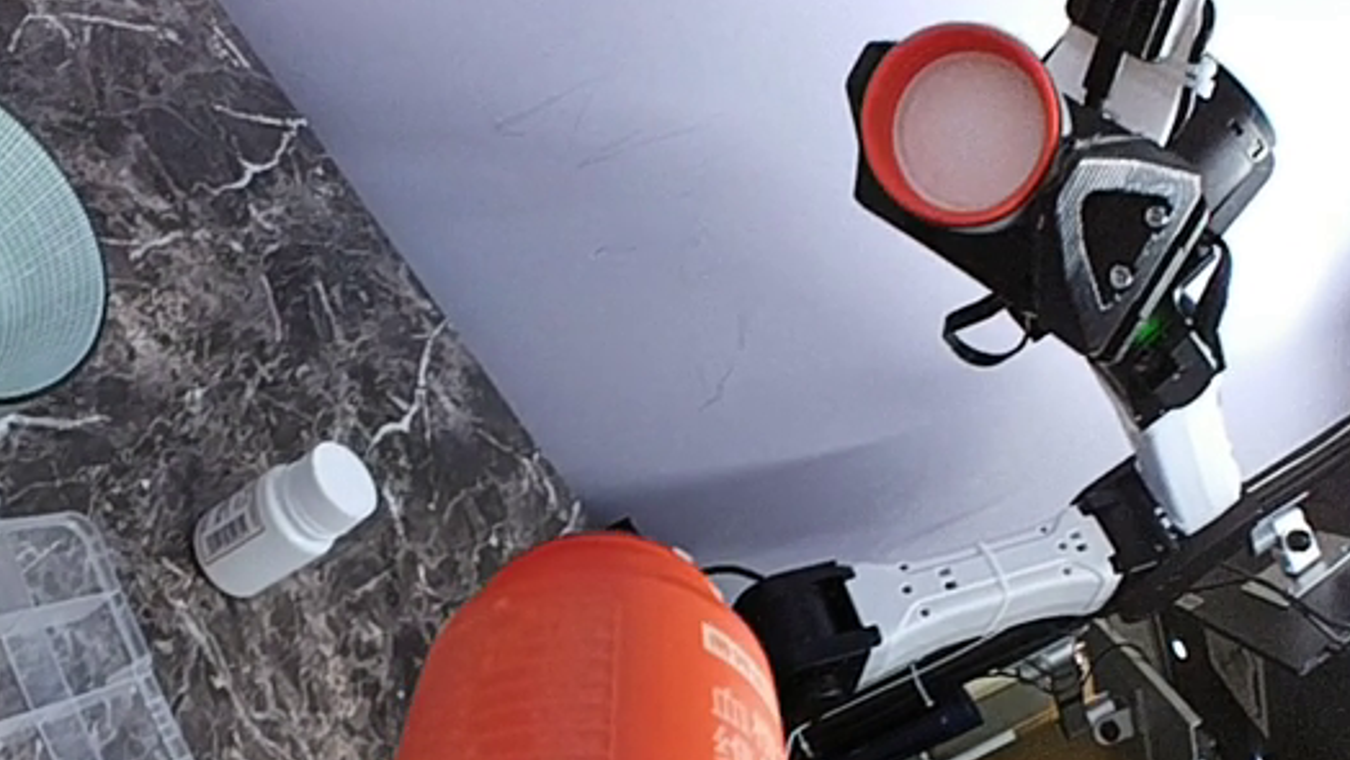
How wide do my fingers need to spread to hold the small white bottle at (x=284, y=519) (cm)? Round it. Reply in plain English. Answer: For the small white bottle at (x=284, y=519), the width is 3cm.
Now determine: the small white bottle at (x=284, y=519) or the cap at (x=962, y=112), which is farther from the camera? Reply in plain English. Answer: Of the small white bottle at (x=284, y=519) and the cap at (x=962, y=112), the more distant from the viewpoint is the small white bottle.
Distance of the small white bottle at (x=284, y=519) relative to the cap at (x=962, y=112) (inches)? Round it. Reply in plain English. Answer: Going straight from the cap at (x=962, y=112) to the small white bottle at (x=284, y=519) covers 9in.
